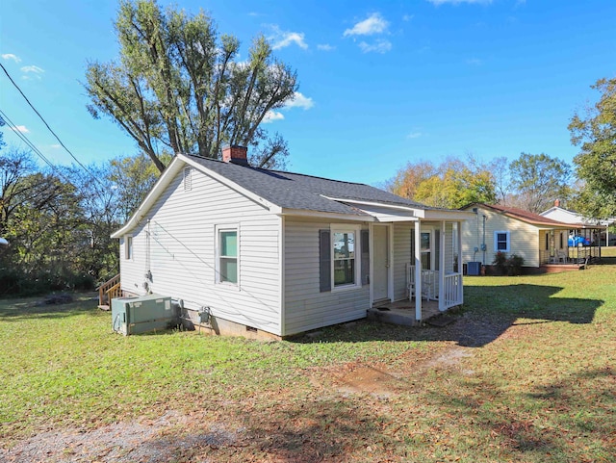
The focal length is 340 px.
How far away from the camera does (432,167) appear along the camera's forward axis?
39.2m

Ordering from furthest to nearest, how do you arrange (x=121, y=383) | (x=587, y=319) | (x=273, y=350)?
1. (x=587, y=319)
2. (x=273, y=350)
3. (x=121, y=383)

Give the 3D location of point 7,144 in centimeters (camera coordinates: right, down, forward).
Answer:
(-1620, -467, 1827)

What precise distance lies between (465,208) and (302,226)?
17367mm

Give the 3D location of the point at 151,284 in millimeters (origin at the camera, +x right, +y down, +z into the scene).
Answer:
(-5164, 1748, 11195)

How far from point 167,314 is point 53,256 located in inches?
506

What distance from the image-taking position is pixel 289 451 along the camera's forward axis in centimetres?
323

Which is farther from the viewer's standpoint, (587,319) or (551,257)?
(551,257)

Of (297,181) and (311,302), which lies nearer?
(311,302)

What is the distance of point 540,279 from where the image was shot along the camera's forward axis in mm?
16562

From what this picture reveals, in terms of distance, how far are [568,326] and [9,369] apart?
11.4 meters

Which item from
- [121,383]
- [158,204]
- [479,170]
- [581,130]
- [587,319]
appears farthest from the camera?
[479,170]

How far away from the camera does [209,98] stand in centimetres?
2028

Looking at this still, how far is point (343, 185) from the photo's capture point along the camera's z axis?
12.3m

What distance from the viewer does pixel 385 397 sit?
439 cm

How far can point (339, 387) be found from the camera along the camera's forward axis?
4.77 meters

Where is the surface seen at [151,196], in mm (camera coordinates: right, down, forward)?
(-4952, -1097, 10734)

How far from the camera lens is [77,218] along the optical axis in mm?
19312

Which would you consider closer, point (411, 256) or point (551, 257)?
point (411, 256)

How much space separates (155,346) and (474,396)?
6.24 m

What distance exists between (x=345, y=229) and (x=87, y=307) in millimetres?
11454

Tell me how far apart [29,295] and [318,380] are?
58.7 ft

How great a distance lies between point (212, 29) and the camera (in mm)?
19938
